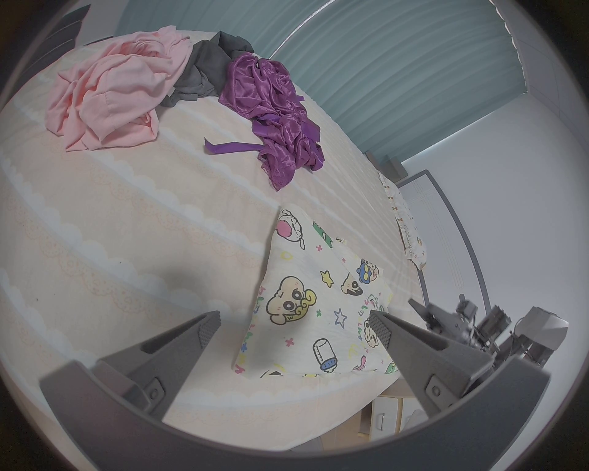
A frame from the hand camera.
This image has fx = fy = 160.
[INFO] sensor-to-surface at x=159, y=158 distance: 5.1 inches
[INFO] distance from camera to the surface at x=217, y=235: 6.0 inches
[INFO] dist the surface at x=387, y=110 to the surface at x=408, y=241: 47.1 inches
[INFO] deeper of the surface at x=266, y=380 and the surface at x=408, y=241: The surface at x=408, y=241
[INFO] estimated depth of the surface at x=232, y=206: 7.0 inches
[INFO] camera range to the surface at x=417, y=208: 47.8 inches
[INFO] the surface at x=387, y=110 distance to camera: 42.0 inches
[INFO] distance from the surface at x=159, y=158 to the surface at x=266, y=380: 9.9 inches
